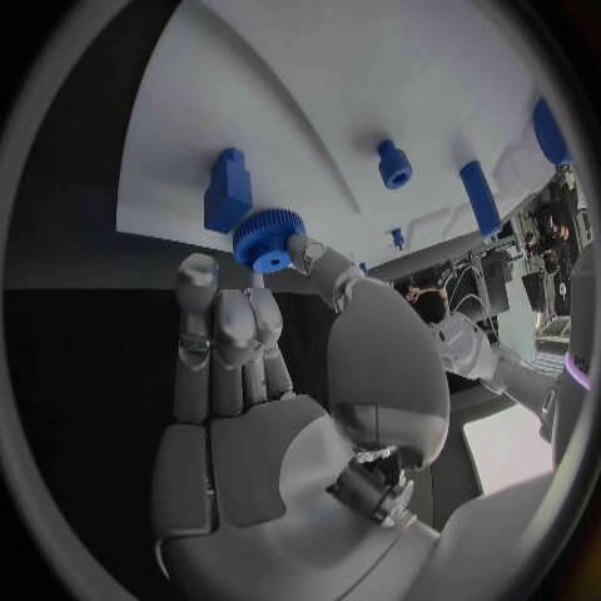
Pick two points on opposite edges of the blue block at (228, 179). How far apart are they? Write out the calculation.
Real size ~ 3.1 cm
Endpoints: (228, 149), (228, 232)
Size in the image = 232 - 149 = 83 px
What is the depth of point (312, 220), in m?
0.135
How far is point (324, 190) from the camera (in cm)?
10.2
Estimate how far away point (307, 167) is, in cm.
8.1
